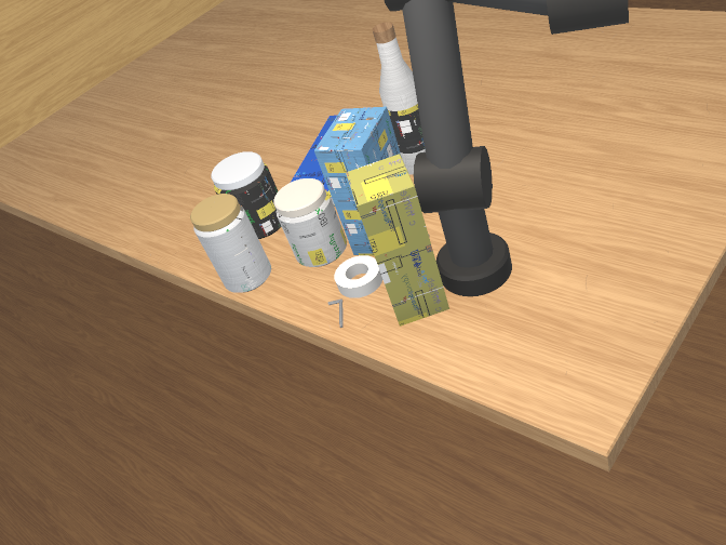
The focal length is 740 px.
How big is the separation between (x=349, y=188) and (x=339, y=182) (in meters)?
0.01

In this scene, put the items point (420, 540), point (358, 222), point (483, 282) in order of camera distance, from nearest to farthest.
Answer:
point (483, 282), point (358, 222), point (420, 540)

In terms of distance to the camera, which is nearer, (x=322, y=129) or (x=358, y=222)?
(x=358, y=222)

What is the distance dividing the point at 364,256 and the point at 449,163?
0.23m

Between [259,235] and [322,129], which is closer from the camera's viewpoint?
[259,235]

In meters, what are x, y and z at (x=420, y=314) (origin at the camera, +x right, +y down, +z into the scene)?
(0.071, 0.051, 0.912)

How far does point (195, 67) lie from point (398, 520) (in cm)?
116.0

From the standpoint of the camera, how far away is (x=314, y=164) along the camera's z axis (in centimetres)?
122.3

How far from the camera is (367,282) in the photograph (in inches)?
38.09

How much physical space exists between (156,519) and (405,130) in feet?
4.44

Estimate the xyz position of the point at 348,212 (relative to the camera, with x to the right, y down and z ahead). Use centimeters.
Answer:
(-1.9, -8.0, 99.1)

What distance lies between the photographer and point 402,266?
860mm

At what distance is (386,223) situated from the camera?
81.8 cm

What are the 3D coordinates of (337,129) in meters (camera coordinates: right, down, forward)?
(-0.033, -0.185, 0.958)

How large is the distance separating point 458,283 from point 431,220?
0.577 feet

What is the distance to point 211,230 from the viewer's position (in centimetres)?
97.9

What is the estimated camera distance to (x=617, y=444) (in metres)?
0.72

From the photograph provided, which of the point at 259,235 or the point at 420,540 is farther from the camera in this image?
the point at 420,540

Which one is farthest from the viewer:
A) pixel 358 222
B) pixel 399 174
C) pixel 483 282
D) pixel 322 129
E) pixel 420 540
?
pixel 420 540

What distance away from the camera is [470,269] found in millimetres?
907

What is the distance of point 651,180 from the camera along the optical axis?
3.246 ft

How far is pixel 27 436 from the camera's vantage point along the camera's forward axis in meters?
2.33

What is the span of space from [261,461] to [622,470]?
0.93 m
